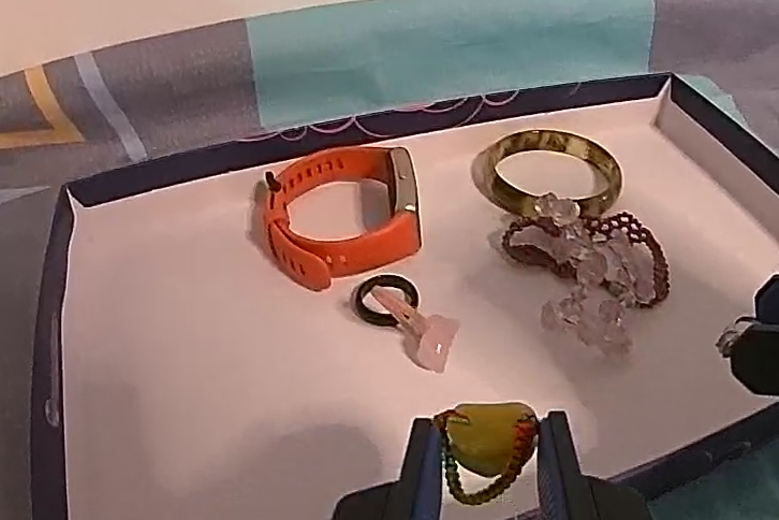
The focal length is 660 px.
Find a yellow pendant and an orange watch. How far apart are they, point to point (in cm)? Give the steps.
Yellow pendant: pixel (481, 435), depth ≈ 12.4 cm
Orange watch: pixel (314, 265), depth ≈ 22.6 cm
Gap across the image ≈ 6.7 cm
Depth gap = 22.6 - 12.4 = 10.2 cm
Total distance = √(gap across the image² + depth gap²) = √(6.7² + 10.2²) = 12.2 cm
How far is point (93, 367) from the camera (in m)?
0.198
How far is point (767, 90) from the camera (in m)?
0.378
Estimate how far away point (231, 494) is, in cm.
17.3
